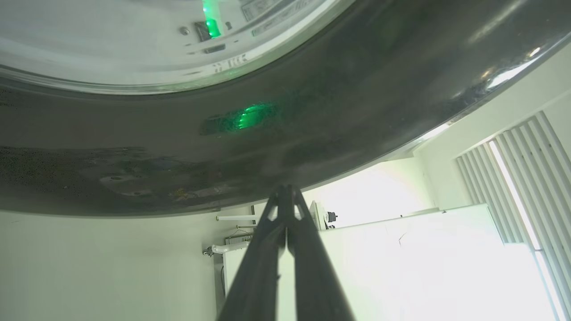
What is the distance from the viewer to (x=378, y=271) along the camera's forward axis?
47.03 inches

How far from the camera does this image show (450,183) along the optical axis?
7.853 ft

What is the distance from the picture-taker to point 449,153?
2.359 metres

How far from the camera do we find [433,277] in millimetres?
1207

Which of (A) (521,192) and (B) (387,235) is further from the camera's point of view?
(A) (521,192)

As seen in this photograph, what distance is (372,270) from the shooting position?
1.194 m

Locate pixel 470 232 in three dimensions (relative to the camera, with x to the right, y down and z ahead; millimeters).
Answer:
(1144, 363, 1315)

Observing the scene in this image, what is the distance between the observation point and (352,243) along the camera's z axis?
48.63 inches

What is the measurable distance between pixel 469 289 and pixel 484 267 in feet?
0.599

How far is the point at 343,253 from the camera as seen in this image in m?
1.212

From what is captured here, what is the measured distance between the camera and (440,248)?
1.265 meters

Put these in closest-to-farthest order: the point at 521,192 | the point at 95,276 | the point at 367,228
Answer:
the point at 95,276, the point at 367,228, the point at 521,192

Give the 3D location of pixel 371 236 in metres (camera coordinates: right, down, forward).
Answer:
(0.497, 0.362, 1.258)

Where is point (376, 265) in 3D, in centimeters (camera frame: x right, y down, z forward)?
(50.2, 50.9, 120.5)

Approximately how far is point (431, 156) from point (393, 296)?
2055mm

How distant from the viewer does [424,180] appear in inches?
104.75

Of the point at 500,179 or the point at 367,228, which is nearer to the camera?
the point at 367,228

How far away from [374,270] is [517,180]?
5.585 feet

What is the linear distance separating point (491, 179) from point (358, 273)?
5.967 feet

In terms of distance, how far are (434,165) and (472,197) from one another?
1.772ft

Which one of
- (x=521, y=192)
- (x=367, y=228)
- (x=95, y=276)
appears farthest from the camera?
(x=521, y=192)

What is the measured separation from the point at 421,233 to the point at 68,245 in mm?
1571
